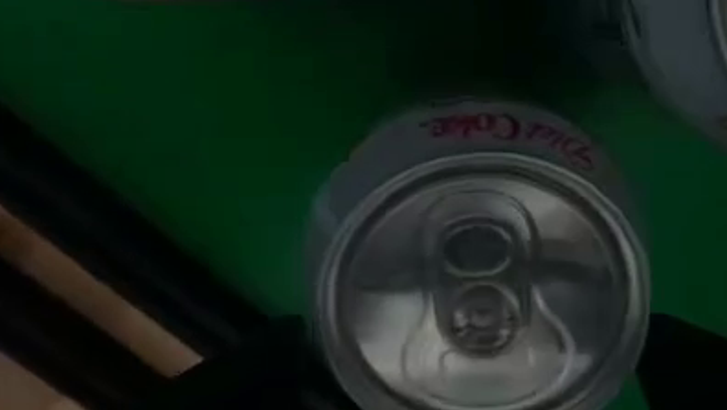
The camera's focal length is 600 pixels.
<question>How far off is the Diet Coke can at (480, 280) from whoever took this picture?</question>
<answer>95 mm.</answer>
<question>Guess how far the spot at (536, 370) is from the lens.</question>
<answer>98 mm.</answer>
<question>I need to know which is nearer the camera, the spot at (129, 59) or the spot at (503, 307).</question>
<answer>The spot at (503, 307).</answer>
<question>Tell me: the spot at (720, 30) or the spot at (671, 188), which is nearer the camera?</question>
<answer>The spot at (720, 30).</answer>
